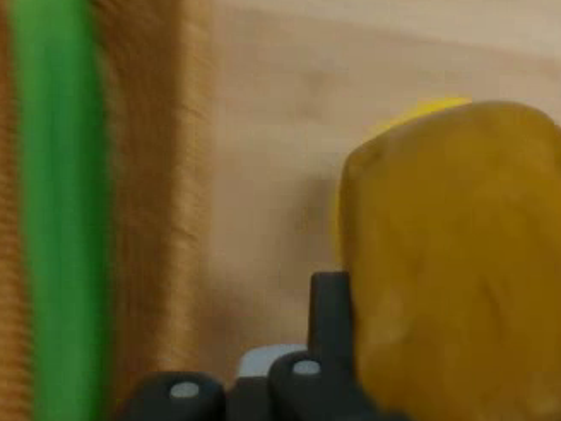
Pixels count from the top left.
- depth of the brownish-yellow potato at <478, 286>
- 16.4 cm
